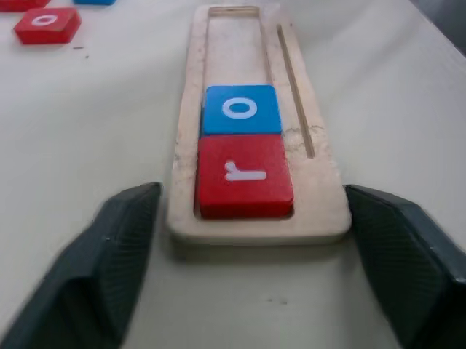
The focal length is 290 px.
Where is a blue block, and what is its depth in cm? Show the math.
Pixel: (243, 109)
Edges: (204, 110), (278, 109)
Size in pixels = sqrt((278 - 204)^2 + (110 - 109)^2) = 74 px
Physical size: about 3.1 cm
Depth = focal length * physical size / size in pixels = 290 * 3.1 / 74 = 12.1 cm
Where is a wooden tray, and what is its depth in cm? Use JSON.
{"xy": [242, 45], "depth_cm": 17.3}
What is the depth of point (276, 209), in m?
0.092
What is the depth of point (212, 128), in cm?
11.2
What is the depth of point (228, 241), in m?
0.095
